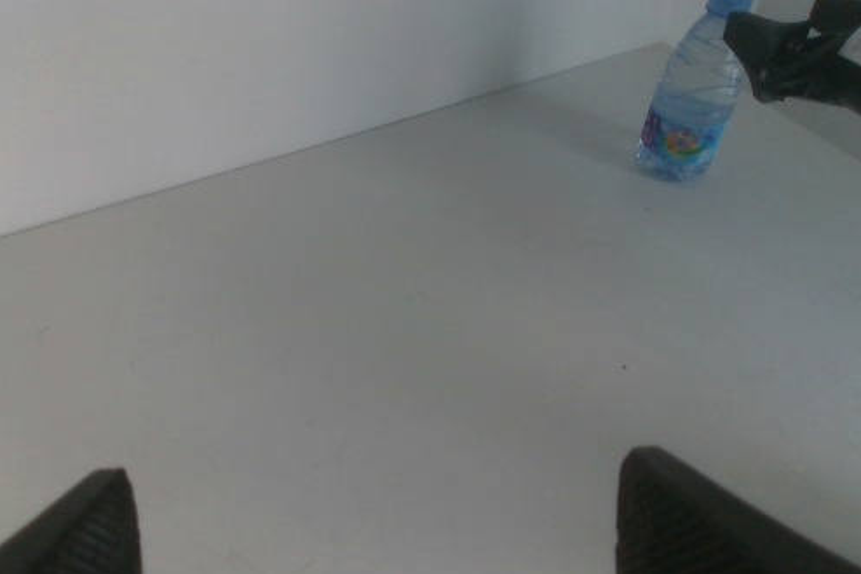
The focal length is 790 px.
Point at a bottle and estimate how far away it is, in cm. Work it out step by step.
Position in the image: (699, 82)
Opposite edges: (663, 74), (736, 98)
Span in the image = √((736 − 663)² + (98 − 74)²) = 77 px
True span ≈ 6.2 cm
Depth = focal length × true span / span in the image = 790 × 6.2 / 77 = 63.6 cm
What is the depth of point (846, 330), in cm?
57.9
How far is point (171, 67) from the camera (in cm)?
61.4
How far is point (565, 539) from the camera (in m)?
0.46
